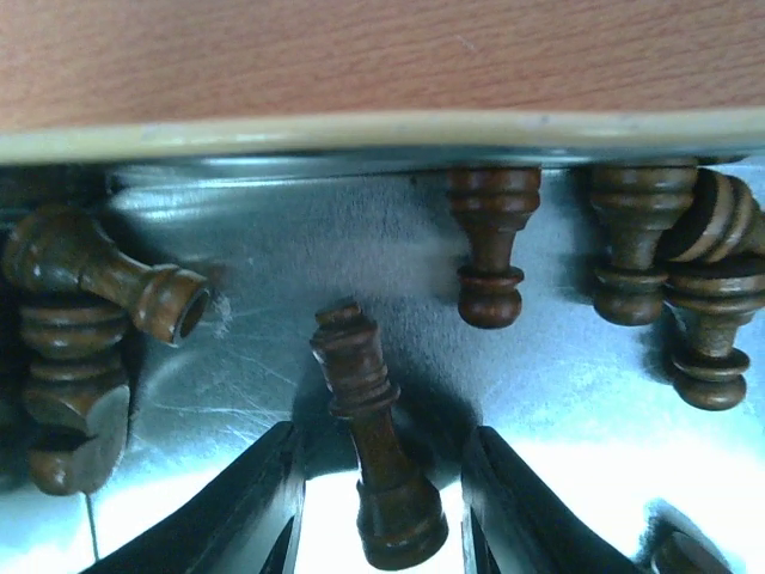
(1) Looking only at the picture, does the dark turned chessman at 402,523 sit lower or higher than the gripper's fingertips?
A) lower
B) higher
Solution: A
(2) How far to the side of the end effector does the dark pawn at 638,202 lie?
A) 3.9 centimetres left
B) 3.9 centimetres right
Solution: B
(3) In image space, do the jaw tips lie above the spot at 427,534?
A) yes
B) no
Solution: A
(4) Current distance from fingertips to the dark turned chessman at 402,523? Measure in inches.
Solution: 0.6 inches.
